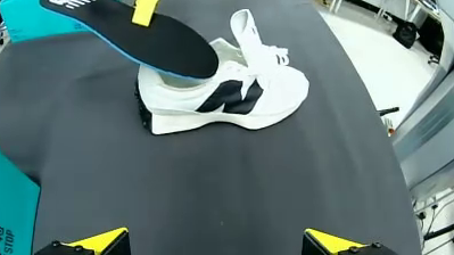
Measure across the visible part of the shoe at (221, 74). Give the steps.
Actual size ≈ 12.4 cm
Opposite edges: (219, 39), (224, 121)
Size in the image = sqrt((224 - 219)^2 + (121 - 39)^2) = 82 px
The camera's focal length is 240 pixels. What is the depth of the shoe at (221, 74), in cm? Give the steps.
Distance = focal length * actual size / size in the image = 240 * 12.4 / 82 = 36.3 cm
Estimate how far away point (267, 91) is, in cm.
36.2
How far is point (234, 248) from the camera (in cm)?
28.8
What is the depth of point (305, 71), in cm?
49.6
